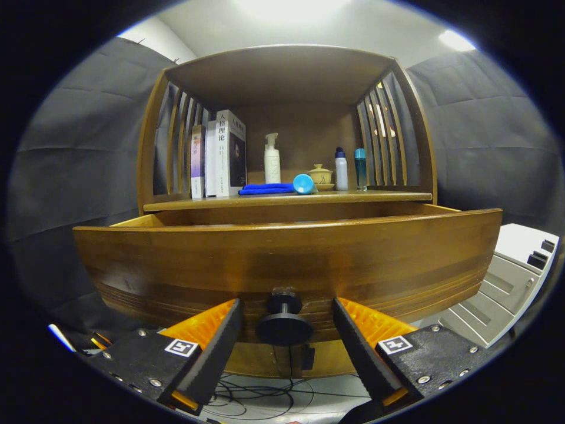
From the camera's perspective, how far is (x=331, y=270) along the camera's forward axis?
130 mm

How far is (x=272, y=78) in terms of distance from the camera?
40.5cm

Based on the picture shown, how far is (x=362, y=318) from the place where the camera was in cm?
10.0

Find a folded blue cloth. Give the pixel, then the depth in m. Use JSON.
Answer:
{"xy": [266, 189], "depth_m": 0.473}

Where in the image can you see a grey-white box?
(503, 282)

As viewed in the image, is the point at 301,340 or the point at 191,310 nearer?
the point at 301,340

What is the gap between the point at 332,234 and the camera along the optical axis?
0.12 m

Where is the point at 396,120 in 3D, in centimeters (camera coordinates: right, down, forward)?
(26.2, -24.7, 34.0)

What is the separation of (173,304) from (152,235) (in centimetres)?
7.8

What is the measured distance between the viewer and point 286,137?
603 mm

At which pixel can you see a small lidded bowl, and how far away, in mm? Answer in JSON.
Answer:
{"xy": [320, 175], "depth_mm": 492}

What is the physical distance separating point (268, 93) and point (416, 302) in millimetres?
666

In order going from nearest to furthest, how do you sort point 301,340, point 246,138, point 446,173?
point 301,340
point 246,138
point 446,173

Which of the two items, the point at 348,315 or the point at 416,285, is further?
the point at 416,285

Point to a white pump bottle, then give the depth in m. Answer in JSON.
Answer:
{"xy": [272, 159], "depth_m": 0.512}

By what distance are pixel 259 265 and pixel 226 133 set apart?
429 mm

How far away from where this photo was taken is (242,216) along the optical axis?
0.36m

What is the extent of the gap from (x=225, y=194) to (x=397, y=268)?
420 mm

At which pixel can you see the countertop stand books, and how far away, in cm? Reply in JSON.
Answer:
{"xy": [222, 151], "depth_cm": 44.5}

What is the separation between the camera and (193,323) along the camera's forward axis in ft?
0.31

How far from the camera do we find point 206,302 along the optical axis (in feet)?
0.45

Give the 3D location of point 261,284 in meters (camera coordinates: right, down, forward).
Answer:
(-0.016, 0.061, 0.133)
